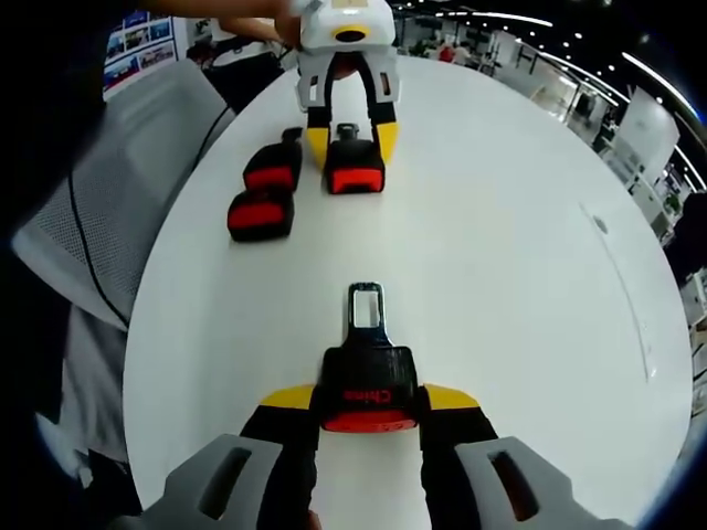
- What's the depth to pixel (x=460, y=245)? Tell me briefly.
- 18.4 centimetres.
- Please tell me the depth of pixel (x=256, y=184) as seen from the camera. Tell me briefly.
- About 18.9 centimetres from the camera.
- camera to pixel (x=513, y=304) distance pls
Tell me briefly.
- It's roughly 15.8 centimetres from the lens.
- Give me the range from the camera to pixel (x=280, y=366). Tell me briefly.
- Approximately 13.4 centimetres.
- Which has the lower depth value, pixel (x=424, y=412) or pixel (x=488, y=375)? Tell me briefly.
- That's pixel (x=424, y=412).
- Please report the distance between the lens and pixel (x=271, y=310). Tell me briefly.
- It's 15.3 centimetres away.
